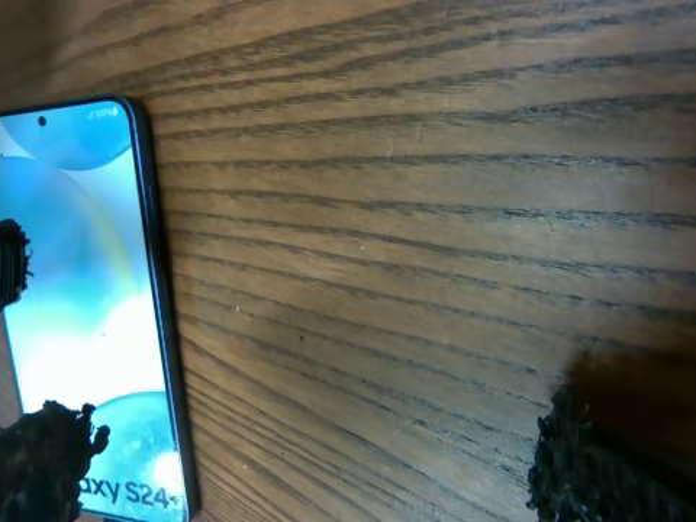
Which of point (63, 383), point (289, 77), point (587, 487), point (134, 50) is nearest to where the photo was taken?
point (587, 487)

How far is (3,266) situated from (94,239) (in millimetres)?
54

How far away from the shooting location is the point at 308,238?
0.418ft

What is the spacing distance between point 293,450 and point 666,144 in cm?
12.4

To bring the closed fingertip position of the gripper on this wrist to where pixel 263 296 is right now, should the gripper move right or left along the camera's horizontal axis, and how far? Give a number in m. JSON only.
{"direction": "left", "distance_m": 0.020}

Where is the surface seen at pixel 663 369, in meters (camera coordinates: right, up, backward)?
(0.058, -0.020, -0.090)

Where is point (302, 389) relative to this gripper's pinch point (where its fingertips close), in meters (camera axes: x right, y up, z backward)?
(-0.008, -0.004, -0.045)

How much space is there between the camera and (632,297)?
0.298 ft

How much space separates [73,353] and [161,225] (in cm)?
6.2

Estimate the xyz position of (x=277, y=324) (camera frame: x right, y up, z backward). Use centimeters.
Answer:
(-2.1, -1.9, -14.0)

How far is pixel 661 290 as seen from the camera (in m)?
0.088

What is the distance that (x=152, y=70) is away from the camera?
5.77 inches

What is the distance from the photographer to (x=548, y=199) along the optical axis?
9.5 centimetres

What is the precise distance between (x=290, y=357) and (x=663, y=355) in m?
0.091

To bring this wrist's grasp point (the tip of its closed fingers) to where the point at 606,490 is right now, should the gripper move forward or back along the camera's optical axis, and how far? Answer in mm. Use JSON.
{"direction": "back", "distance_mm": 17}

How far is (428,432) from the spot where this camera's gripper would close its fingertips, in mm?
37

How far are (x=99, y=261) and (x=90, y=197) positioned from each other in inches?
0.86

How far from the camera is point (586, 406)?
0.324ft

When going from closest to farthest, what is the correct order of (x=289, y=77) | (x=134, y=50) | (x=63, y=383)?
(x=289, y=77) < (x=134, y=50) < (x=63, y=383)

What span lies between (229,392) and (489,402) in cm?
8.8

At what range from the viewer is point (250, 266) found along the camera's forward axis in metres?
0.141

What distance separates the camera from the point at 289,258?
0.434ft

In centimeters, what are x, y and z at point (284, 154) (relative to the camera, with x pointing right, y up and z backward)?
(-1.7, 2.9, -12.6)

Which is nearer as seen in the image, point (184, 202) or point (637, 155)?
point (637, 155)

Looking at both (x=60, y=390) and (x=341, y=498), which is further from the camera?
(x=60, y=390)

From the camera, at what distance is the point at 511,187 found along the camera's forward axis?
9.8 cm
